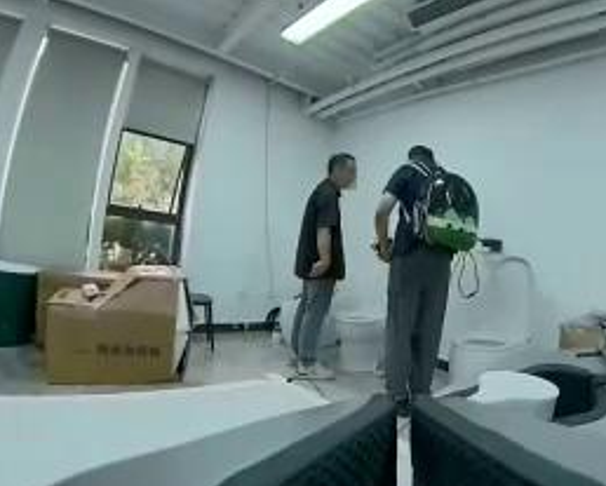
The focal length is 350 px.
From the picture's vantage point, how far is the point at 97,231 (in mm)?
3294

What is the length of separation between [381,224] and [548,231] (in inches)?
52.80

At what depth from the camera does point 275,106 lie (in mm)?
4213

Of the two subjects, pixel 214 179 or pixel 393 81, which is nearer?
pixel 393 81

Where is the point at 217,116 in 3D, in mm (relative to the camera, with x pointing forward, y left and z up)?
(3903, 997, 1398)

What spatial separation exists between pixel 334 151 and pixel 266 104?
105.2cm

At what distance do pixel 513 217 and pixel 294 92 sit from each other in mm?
3099

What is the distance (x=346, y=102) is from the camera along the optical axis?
3.839m

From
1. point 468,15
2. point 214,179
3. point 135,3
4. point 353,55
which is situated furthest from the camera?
point 214,179

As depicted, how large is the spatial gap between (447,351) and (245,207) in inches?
104.09

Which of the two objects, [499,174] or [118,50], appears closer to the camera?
[499,174]

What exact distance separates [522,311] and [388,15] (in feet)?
9.026

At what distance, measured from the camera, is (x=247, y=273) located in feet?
13.489

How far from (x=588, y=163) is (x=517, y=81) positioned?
3.314 feet

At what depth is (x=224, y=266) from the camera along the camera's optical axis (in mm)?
3989

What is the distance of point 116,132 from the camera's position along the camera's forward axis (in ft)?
10.982

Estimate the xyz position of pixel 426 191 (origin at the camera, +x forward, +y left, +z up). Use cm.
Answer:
(189.7, -69.0, 29.2)

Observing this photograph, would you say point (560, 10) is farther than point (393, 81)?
No

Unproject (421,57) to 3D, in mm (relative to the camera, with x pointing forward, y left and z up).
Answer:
(2762, -994, 1661)

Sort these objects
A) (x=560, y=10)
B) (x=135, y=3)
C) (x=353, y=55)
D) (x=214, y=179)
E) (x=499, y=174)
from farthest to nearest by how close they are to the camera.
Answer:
(x=214, y=179) → (x=353, y=55) → (x=135, y=3) → (x=499, y=174) → (x=560, y=10)

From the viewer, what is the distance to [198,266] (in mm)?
3863

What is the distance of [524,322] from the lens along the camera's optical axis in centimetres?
207.2

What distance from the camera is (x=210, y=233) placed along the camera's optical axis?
3.916 meters
